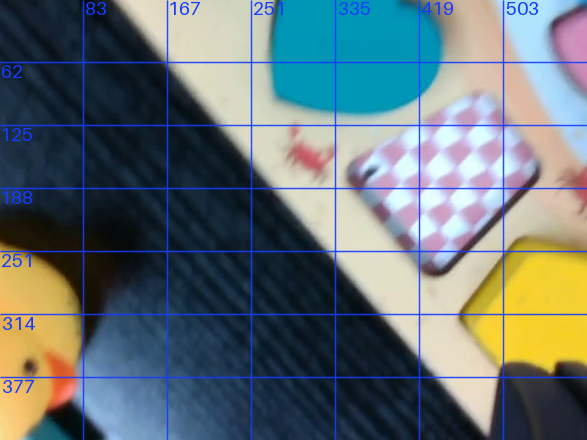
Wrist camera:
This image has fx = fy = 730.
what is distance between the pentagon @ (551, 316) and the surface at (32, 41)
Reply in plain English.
Roughly 11.9 cm.
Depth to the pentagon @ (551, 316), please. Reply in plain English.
15.5 cm, roughly.
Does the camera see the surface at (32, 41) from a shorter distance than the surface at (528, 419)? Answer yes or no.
no
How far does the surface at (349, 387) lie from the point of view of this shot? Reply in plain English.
Close to 17.1 cm.
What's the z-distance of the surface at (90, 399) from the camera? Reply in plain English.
Its depth is about 17.0 cm.
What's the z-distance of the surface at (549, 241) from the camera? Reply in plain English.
Roughly 15.7 cm from the viewpoint.
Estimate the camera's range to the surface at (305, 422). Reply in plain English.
Roughly 17.3 cm from the viewpoint.
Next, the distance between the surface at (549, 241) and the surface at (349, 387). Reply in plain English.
Approximately 5.5 cm.
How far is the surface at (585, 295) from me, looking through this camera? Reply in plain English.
15.3 cm, roughly.
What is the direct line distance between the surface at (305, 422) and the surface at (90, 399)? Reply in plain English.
Roughly 5.1 cm.
